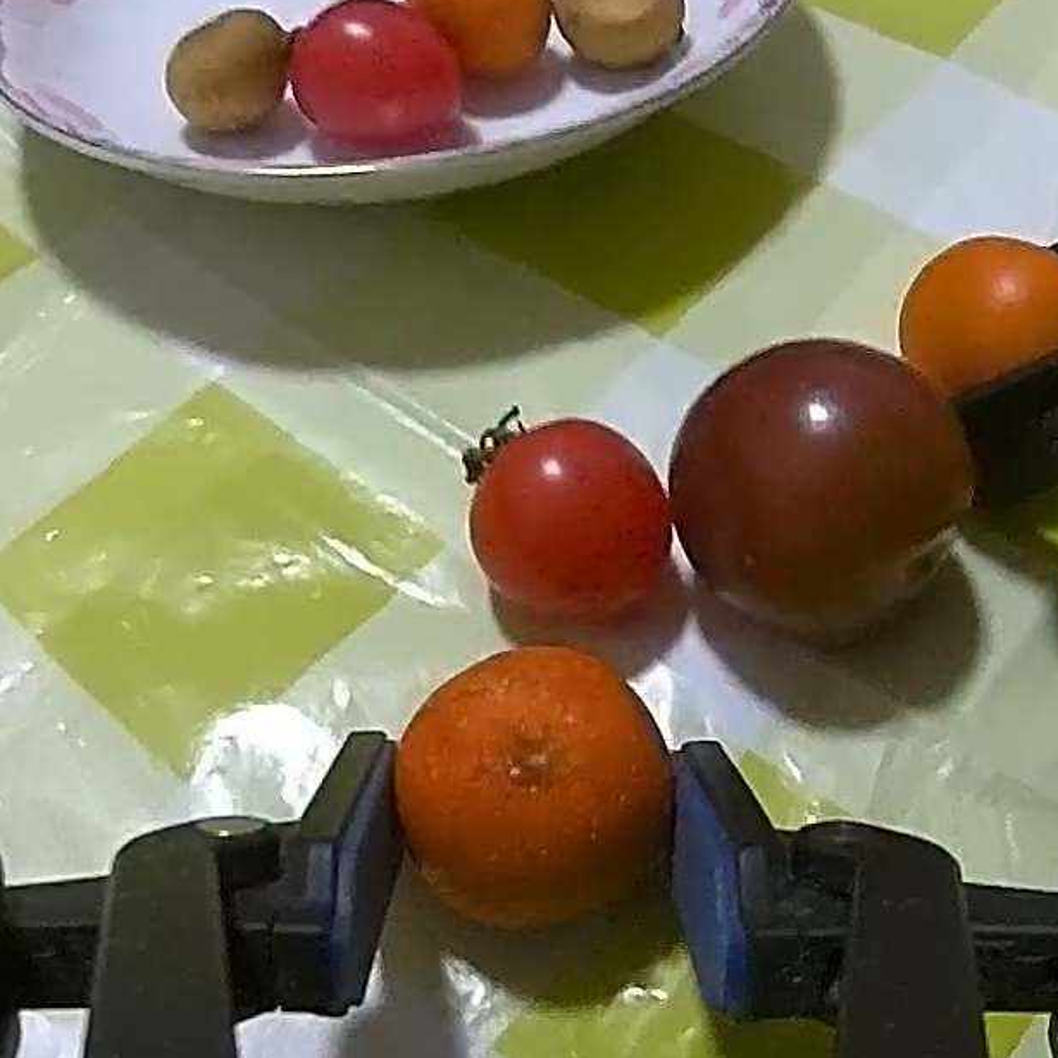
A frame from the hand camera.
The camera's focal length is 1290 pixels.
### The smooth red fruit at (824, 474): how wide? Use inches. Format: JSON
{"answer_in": 1.6}

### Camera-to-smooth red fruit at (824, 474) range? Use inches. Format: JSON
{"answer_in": 6.5}

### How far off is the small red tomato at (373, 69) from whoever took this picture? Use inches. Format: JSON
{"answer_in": 9.3}

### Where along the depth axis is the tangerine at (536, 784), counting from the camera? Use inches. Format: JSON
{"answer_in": 5.6}

